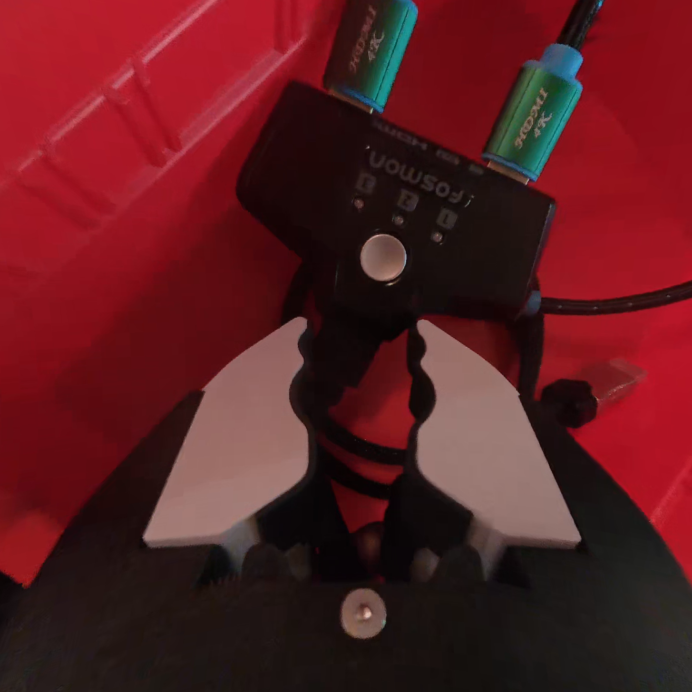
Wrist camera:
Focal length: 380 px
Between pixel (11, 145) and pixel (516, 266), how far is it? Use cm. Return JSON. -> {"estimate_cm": 13.0}
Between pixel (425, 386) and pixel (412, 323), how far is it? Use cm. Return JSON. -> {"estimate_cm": 3.9}
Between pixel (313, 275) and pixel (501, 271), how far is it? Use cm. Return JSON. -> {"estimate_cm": 6.5}
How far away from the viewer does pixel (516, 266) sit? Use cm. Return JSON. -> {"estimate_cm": 12.5}
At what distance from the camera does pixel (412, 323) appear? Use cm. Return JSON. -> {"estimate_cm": 13.2}
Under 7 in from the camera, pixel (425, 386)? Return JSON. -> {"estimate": true}
